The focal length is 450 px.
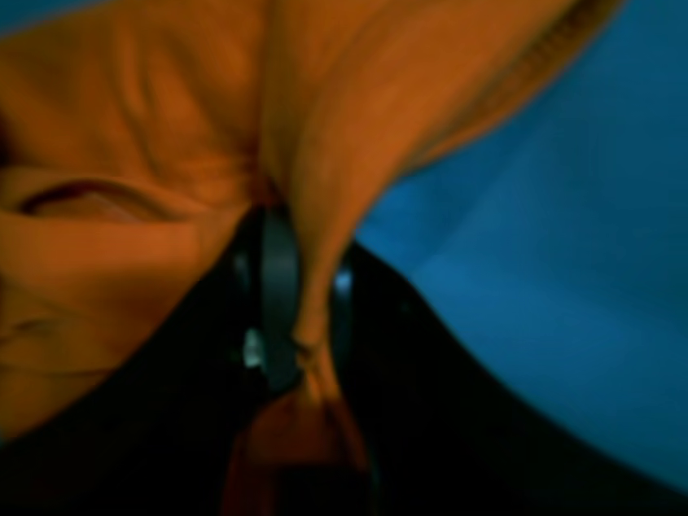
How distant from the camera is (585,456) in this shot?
0.174 ft

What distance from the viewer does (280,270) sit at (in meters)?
0.09

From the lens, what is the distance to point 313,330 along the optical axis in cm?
9.1

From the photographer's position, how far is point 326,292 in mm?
91
